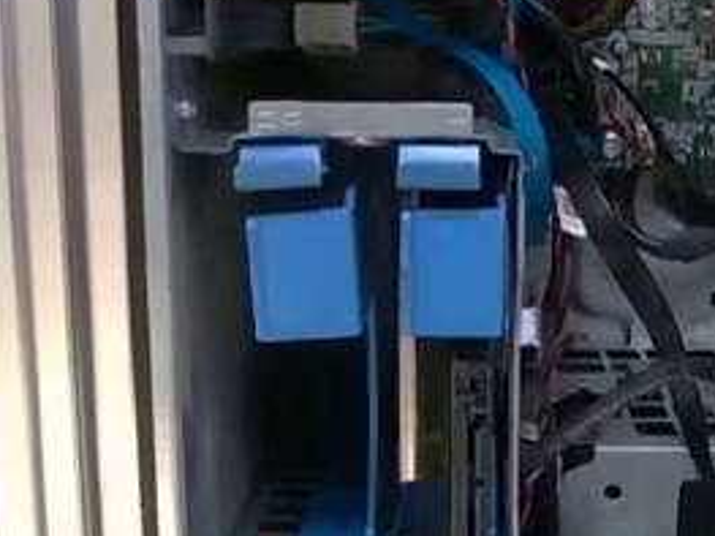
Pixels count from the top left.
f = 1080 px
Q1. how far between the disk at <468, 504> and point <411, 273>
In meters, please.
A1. 0.054 meters.

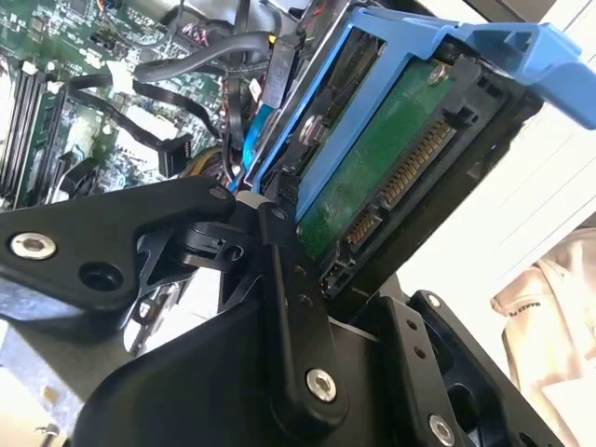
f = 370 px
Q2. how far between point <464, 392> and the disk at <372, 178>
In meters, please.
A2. 0.062 meters.

